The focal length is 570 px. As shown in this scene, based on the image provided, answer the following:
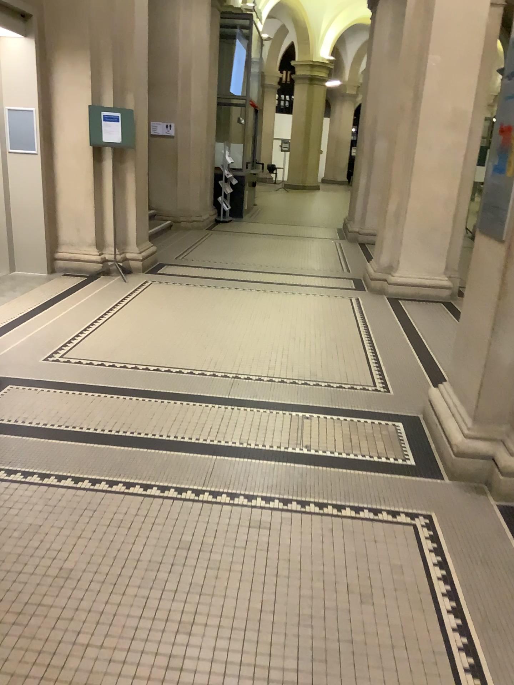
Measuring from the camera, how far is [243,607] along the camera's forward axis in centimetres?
196

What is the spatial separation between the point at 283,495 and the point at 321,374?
154 centimetres

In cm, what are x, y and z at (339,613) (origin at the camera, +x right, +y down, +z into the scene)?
(29, 96, 197)

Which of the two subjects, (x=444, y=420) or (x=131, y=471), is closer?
(x=131, y=471)

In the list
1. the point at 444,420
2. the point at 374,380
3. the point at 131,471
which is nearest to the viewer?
the point at 131,471

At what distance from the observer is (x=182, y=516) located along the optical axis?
2.41 metres

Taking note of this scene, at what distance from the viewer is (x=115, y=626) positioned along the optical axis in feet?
6.06

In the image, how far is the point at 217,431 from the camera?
10.4 feet

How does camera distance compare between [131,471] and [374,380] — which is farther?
[374,380]

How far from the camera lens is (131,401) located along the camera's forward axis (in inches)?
136

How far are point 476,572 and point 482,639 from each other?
342mm

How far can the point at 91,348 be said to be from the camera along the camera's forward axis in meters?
4.27

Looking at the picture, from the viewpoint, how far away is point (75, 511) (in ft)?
7.89

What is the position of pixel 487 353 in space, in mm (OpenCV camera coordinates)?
(1118, 88, 2754)

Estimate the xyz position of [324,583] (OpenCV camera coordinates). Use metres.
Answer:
(0.25, 0.91, 2.10)

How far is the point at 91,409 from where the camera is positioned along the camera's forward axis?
3.32m

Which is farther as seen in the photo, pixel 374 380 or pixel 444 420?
pixel 374 380

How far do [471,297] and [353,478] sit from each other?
114 centimetres

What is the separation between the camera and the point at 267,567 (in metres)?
2.16

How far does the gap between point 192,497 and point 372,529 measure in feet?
2.59

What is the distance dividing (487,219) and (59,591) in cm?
253

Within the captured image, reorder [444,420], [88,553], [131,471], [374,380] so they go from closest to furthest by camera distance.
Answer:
[88,553], [131,471], [444,420], [374,380]

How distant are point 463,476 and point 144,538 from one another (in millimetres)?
1587
